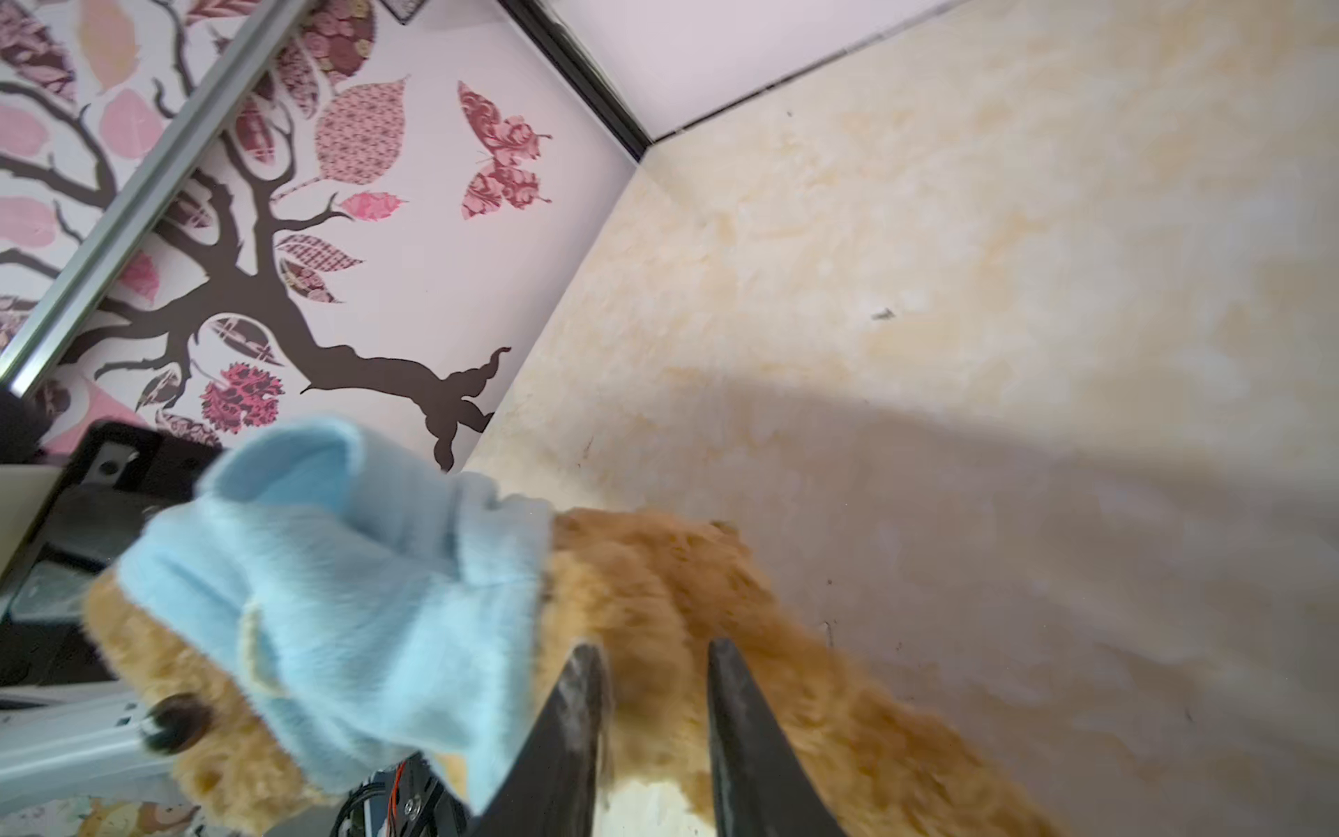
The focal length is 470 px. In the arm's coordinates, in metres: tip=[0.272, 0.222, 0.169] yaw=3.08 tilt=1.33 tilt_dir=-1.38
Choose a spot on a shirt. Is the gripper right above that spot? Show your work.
Shirt: pixel (347, 579)
Spot straight below the gripper: (961, 759)
Error right in the picture ≈ -0.063 m
Error up in the picture ≈ 0.023 m
Picture right, in the arm's axes = (cos(yaw), sin(yaw)) = (cos(3.08), sin(3.08)) = (-0.998, 0.062)
Picture up, in the arm's axes = (-sin(yaw), cos(yaw)) = (-0.062, -0.998)
Move = error right · picture right + error up · picture up = -0.063 · (-0.998, 0.062) + 0.023 · (-0.062, -0.998) = (0.061, -0.027) m
New position = tip + move = (0.272, 0.222) + (0.061, -0.027) = (0.333, 0.195) m
Length of the move = √(0.061² + (-0.027)²) = 0.067 m
Lined up (within 0.02 m)? 0.067 ≥ 0.02, so no
